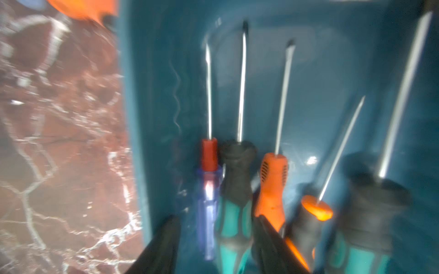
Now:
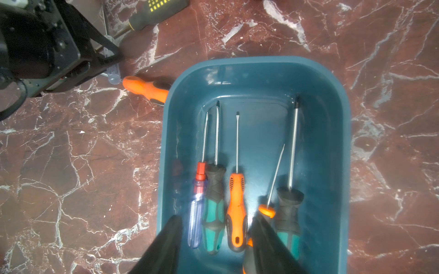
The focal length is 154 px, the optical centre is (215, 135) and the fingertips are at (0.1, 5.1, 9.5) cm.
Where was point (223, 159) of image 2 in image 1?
[254, 131]
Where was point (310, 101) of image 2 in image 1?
out of view
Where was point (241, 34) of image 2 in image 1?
out of view
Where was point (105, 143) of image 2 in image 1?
[56, 118]
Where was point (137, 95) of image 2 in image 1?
[83, 25]
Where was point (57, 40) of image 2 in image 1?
out of view
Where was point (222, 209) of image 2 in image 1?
[249, 216]
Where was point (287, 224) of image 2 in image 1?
[371, 238]
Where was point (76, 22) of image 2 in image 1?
out of view
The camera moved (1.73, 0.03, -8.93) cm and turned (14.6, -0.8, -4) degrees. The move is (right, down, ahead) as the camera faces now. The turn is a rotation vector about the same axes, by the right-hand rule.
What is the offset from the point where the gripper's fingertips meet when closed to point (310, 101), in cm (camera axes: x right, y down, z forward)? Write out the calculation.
Match in image 1: out of view, so can't triangulate
Depth ~ 17.1 cm
Right of the camera ~ 10.5 cm
Down from the camera ~ -3.4 cm
Offset = (right, down, depth) - fingertips = (10.5, -3.4, 17.1) - (0.1, 5.1, 9.5) = (10.4, -8.5, 7.6) cm
If I closed now, would that point be between the fingertips? no
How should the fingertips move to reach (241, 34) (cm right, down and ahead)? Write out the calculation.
Match in image 1: out of view, so can't triangulate
Depth ~ 20.9 cm
Right of the camera ~ 3.5 cm
Down from the camera ~ -12.8 cm
Offset = (right, down, depth) - fingertips = (3.5, -12.8, 20.9) - (0.1, 5.1, 9.5) = (3.4, -17.9, 11.4) cm
If I closed now, would that point be between the fingertips? no
